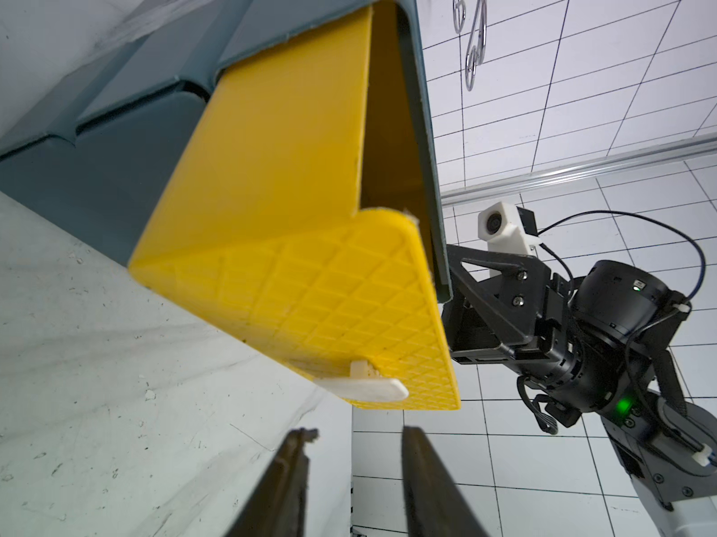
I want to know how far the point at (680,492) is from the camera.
The point at (680,492) sits about 0.217m away.
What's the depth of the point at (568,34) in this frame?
Maybe 0.534m.
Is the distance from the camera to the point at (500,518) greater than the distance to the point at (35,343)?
Yep.
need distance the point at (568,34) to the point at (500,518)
~0.816m
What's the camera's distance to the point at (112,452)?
The point at (112,452) sits about 0.193m away.
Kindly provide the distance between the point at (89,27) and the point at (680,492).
That's roughly 0.516m.
